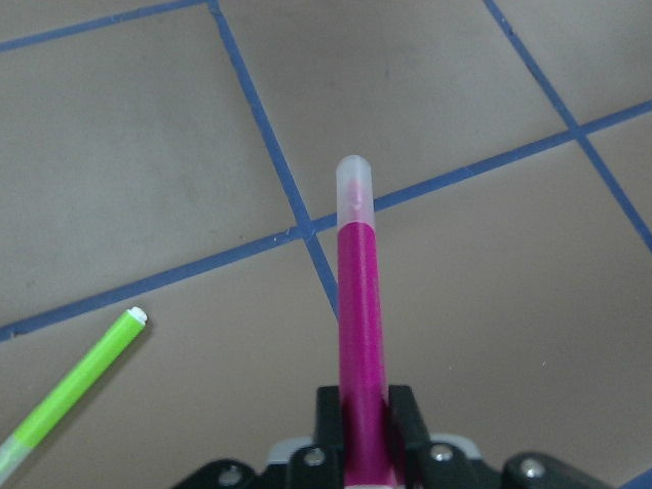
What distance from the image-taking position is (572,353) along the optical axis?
32.1cm

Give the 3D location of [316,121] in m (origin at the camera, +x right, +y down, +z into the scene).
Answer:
(-0.007, -0.098, 0.380)

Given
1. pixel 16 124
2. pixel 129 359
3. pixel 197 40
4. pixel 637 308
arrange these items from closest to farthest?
pixel 129 359, pixel 637 308, pixel 16 124, pixel 197 40

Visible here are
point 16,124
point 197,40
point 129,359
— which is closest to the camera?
point 129,359

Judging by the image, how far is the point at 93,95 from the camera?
379 mm

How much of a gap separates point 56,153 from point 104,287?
0.116m

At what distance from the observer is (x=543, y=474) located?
0.335 feet

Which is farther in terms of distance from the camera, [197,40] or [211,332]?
[197,40]

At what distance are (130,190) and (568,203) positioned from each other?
33.0cm

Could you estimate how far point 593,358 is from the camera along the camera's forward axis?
0.321m

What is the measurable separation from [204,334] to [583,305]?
0.264 meters

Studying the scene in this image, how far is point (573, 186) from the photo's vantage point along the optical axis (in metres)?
0.368

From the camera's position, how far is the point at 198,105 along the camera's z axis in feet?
1.247

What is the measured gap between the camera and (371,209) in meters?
0.197

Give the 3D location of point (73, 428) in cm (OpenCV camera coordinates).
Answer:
(-15.5, 11.3, 29.2)

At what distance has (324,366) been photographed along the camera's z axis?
1.021 feet

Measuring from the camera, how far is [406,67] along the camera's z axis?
404 mm

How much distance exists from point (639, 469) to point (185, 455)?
0.285 metres

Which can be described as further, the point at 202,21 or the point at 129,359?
the point at 202,21

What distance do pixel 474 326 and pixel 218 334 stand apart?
0.571 feet

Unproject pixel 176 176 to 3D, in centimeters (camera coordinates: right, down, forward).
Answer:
(-11.2, -5.1, 35.7)

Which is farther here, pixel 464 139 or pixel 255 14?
pixel 255 14

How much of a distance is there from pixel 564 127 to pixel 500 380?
21.7 centimetres
